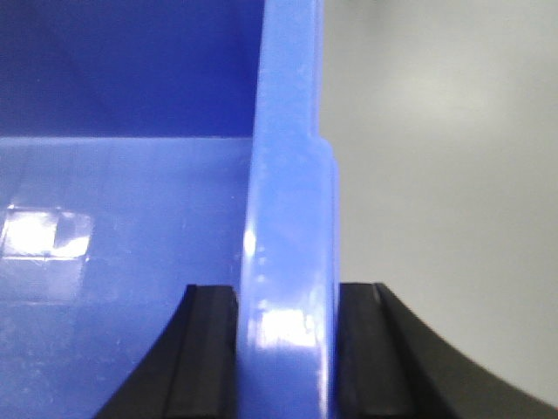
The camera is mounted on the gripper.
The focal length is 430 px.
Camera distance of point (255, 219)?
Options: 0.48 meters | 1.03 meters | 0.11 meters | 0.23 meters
0.11 meters
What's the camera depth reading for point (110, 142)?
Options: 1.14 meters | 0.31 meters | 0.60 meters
0.31 meters
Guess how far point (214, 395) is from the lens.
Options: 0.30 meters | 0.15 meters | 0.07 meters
0.07 meters
